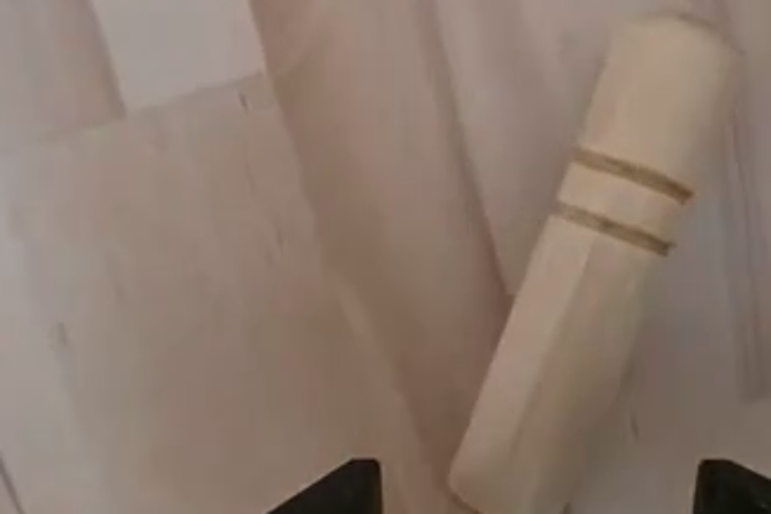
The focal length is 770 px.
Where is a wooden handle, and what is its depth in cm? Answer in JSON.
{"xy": [661, 102], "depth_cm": 9.5}
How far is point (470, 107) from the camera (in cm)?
11.2
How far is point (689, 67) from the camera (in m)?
0.094
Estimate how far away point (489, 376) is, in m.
0.109
